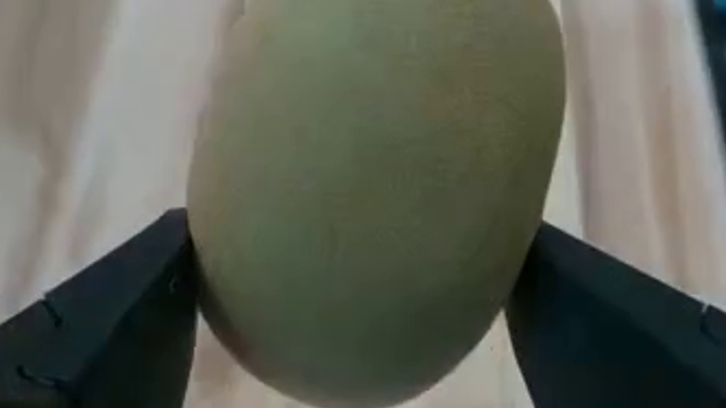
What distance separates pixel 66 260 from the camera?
0.234 m

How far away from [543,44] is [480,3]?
0.035ft

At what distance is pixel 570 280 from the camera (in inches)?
3.44

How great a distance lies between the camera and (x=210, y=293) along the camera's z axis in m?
0.094

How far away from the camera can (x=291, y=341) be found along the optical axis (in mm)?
89

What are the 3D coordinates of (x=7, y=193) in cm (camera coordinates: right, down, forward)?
(-12.3, -0.3, 23.3)

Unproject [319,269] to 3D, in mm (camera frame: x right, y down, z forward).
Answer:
(-5, 8, 86)

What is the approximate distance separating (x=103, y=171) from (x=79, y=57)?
0.159 feet

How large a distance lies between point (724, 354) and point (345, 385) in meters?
0.042

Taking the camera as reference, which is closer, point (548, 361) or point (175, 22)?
point (548, 361)

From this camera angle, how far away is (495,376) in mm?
287

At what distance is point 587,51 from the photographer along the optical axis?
37.7 centimetres

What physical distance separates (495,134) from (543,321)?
0.026m

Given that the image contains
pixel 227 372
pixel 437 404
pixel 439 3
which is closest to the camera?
pixel 439 3

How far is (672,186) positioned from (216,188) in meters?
0.323

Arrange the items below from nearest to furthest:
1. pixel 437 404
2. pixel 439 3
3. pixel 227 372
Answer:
pixel 439 3, pixel 227 372, pixel 437 404

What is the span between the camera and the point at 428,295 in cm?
8.7

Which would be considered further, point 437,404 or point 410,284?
point 437,404

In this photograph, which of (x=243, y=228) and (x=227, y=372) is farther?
(x=227, y=372)

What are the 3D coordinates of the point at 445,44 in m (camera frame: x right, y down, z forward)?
(0.010, -0.019, 0.083)

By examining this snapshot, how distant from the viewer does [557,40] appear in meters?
0.092

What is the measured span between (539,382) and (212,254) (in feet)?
0.151

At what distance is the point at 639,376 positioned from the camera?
0.076 meters
